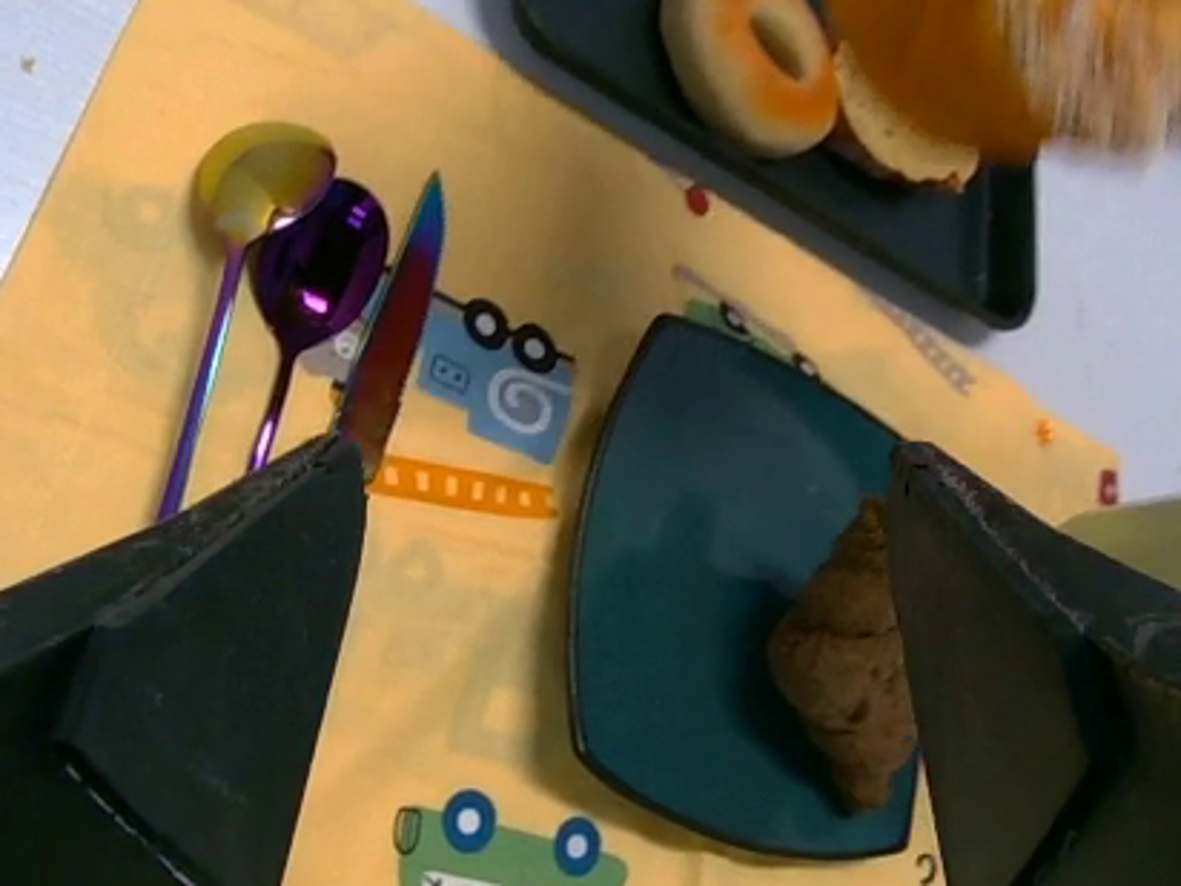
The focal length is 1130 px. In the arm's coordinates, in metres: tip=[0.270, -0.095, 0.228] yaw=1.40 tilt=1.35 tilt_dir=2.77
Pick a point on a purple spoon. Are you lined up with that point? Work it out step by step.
Purple spoon: pixel (316, 270)
Where the gripper would land if lowered vertically: (117, 628)
Error right in the picture ≈ 0.034 m
Error up in the picture ≈ 0.110 m
Picture right, in the arm's axes = (cos(yaw), sin(yaw)) = (cos(1.40), sin(1.40)) = (0.170, 0.985)
Picture up, in the arm's axes = (-sin(yaw), cos(yaw)) = (-0.985, 0.170)
Move = error right × picture right + error up × picture up = 0.034 × (0.170, 0.985) + 0.110 × (-0.985, 0.170) = (-0.103, 0.052) m
Target = tip + move = (0.270, -0.095) + (-0.103, 0.052) = (0.167, -0.043) m
Distance to move = √((-0.103)² + 0.052²) = 0.115 m
Lined up (within 0.02 m)? 0.115 ≥ 0.02, so no
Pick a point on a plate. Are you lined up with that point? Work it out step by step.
Plate: pixel (735, 463)
Where the gripper would land if lowered vertically: (117, 628)
Error right in the picture ≈ 0.211 m
Error up in the picture ≈ 0.081 m
Picture right, in the arm's axes = (cos(yaw), sin(yaw)) = (cos(1.40), sin(1.40)) = (0.170, 0.985)
Picture up, in the arm's axes = (-sin(yaw), cos(yaw)) = (-0.985, 0.170)
Move = error right × picture right + error up × picture up = 0.211 × (0.170, 0.985) + 0.081 × (-0.985, 0.170) = (-0.044, 0.222) m
Target = tip + move = (0.270, -0.095) + (-0.044, 0.222) = (0.226, 0.127) m
Distance to move = √((-0.044)² + 0.222²) = 0.226 m
Lined up (within 0.02 m)? 0.226 ≥ 0.02, so no
